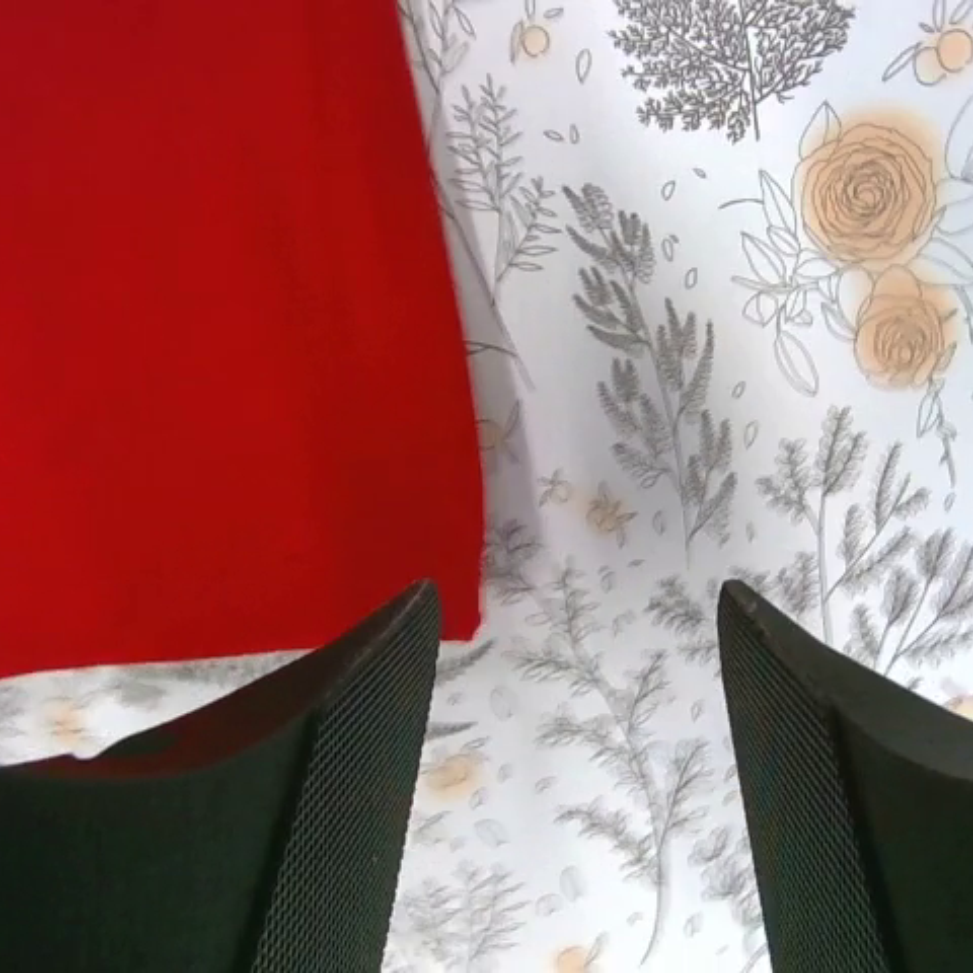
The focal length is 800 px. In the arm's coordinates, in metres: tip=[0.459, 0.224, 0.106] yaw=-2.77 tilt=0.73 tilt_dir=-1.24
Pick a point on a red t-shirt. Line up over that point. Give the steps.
Red t-shirt: pixel (207, 451)
Going straight down, the gripper lands at: (571, 517)
Error right in the picture ≈ -0.104 m
Error up in the picture ≈ 0.020 m
Picture right, in the arm's axes = (cos(yaw), sin(yaw)) = (cos(-2.77), sin(-2.77)) = (-0.932, -0.363)
Picture up, in the arm's axes = (-sin(yaw), cos(yaw)) = (0.363, -0.932)
Move = error right · picture right + error up · picture up = -0.104 · (-0.932, -0.363) + 0.020 · (0.363, -0.932) = (0.104, 0.019) m
Goal = tip + move = (0.459, 0.224) + (0.104, 0.019) = (0.563, 0.243) m
Length of the move = √(0.104² + 0.019²) = 0.106 m
Lined up before moving (within 0.02 m)? 0.106 ≥ 0.02, so no
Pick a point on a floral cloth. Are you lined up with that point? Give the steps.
Floral cloth: pixel (848, 292)
Going straight down, the gripper lands at: (571, 517)
Error right in the picture ≈ 0.079 m
Error up in the picture ≈ 0.065 m
Picture right, in the arm's axes = (cos(yaw), sin(yaw)) = (cos(-2.77), sin(-2.77)) = (-0.932, -0.363)
Picture up, in the arm's axes = (-sin(yaw), cos(yaw)) = (0.363, -0.932)
Move = error right · picture right + error up · picture up = 0.079 · (-0.932, -0.363) + 0.065 · (0.363, -0.932) = (-0.050, -0.089) m
Goal = tip + move = (0.459, 0.224) + (-0.050, -0.089) = (0.409, 0.135) m
Length of the move = √((-0.050)² + (-0.089)²) = 0.102 m
Lined up (within 0.02 m)? 0.102 ≥ 0.02, so no
